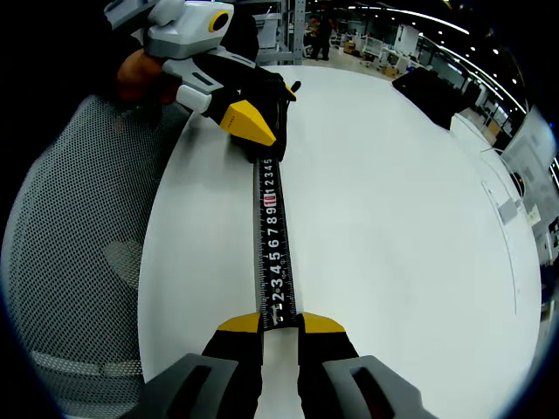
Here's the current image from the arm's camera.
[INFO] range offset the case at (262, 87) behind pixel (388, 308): 2.5 centimetres
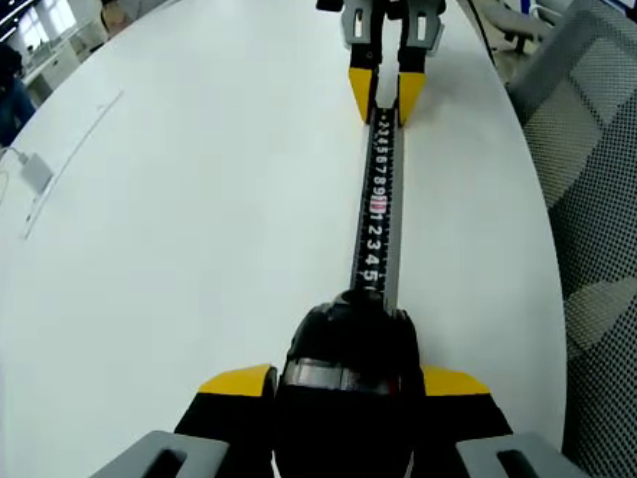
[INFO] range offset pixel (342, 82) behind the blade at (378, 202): 9.1 centimetres
